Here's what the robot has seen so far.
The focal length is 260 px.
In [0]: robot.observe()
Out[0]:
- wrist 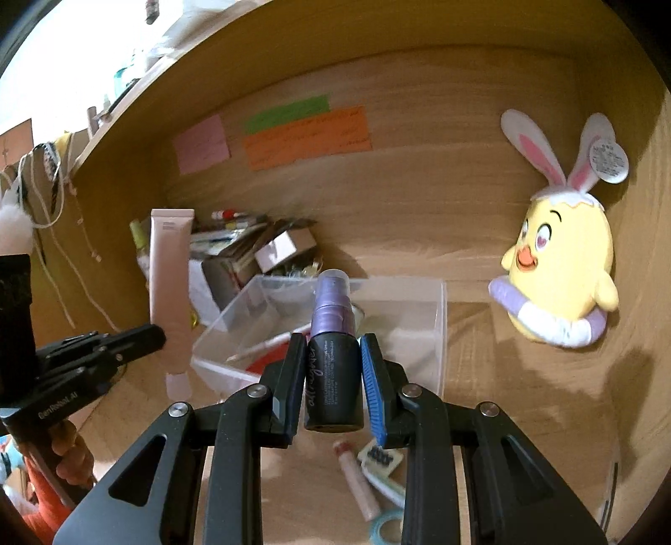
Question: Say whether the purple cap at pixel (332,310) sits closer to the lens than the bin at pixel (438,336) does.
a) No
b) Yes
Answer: b)

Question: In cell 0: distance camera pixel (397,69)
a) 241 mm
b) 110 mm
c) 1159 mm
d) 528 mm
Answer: a)

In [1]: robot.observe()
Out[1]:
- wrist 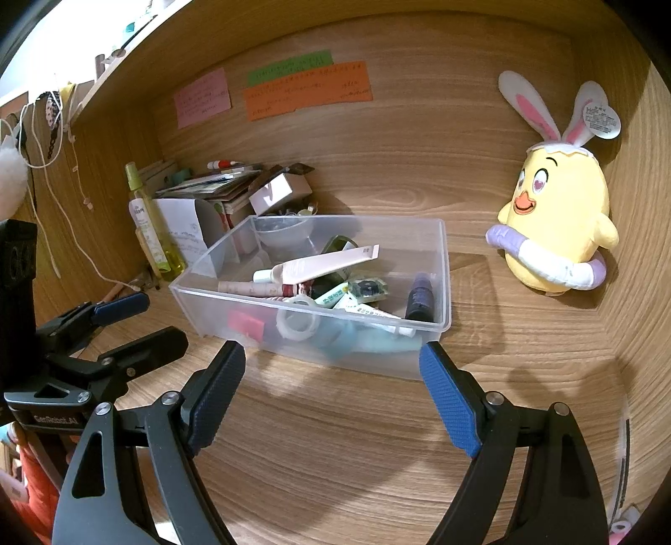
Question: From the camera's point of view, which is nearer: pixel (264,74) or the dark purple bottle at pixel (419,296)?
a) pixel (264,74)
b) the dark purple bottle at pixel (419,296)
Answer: b)

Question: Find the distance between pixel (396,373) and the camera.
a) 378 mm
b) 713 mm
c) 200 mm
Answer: c)

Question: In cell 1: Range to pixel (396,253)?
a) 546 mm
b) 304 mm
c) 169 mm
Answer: b)

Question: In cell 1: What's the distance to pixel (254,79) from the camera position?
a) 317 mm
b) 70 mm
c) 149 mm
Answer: a)

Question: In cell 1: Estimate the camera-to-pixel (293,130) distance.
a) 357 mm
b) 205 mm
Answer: a)

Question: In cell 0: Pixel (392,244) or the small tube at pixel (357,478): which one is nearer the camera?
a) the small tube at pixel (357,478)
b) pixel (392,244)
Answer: a)

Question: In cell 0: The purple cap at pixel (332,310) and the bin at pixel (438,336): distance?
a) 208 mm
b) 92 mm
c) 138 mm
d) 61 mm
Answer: c)

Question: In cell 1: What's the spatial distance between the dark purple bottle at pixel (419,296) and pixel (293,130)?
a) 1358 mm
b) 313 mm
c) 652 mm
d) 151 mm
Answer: b)

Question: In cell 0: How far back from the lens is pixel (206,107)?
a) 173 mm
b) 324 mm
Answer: b)

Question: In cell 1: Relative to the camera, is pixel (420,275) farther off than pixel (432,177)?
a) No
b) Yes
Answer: a)

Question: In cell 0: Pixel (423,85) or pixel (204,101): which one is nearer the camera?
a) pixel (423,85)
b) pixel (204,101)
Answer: a)

